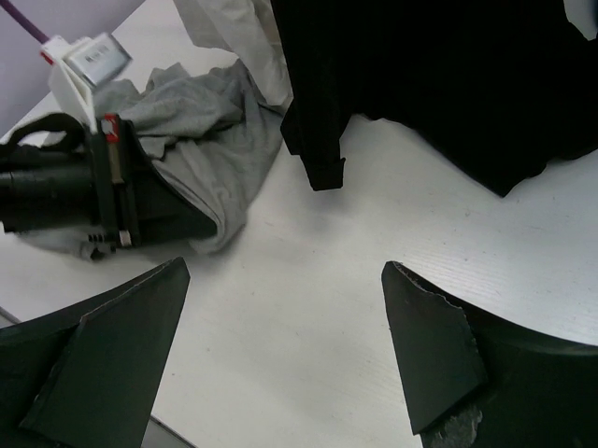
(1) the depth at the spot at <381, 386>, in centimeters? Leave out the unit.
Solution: 28.8
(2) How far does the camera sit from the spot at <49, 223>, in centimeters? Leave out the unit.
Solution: 25.7
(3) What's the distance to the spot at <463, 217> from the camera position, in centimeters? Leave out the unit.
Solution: 34.9
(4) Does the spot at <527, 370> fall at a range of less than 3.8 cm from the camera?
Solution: no
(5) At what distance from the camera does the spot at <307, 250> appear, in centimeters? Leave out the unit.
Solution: 37.0
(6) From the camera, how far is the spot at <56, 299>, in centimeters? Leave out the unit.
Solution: 41.3
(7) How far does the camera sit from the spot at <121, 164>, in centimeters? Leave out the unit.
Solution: 26.4
